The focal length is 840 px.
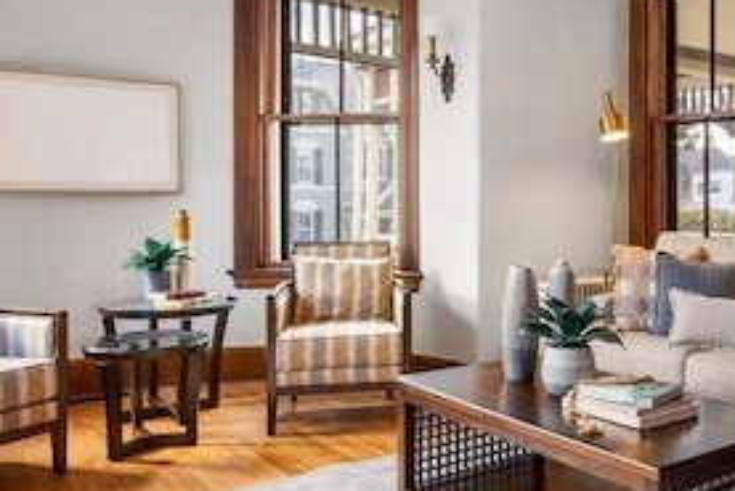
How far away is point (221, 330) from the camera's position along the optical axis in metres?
4.62

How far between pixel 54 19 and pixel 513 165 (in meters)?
2.63

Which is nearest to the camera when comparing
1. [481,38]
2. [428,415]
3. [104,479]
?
[428,415]

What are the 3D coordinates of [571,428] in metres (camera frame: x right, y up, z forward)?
(0.58, -0.52, 2.33)

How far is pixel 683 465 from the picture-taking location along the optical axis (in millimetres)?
1978

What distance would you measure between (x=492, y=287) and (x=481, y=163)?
27.7 inches

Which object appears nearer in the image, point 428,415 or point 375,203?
point 428,415

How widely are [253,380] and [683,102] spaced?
3142mm

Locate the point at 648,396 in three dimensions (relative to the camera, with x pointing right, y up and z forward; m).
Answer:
(0.80, -0.43, 2.29)

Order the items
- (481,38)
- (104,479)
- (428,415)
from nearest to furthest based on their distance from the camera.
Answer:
(428,415) < (104,479) < (481,38)

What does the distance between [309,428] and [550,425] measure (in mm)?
2113

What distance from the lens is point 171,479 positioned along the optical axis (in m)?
3.68

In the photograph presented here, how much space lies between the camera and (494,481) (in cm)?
307

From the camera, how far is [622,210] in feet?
16.8

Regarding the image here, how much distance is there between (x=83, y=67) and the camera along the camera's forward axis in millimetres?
5095

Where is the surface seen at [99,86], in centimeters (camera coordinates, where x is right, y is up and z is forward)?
(-144, 91, 508)

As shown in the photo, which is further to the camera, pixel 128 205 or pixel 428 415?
pixel 128 205

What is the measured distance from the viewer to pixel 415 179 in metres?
5.02

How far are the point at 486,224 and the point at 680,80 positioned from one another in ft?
5.06

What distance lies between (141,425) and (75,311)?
3.61ft

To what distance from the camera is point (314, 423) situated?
440 cm

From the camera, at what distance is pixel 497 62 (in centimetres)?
464

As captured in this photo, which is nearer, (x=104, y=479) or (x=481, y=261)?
(x=104, y=479)
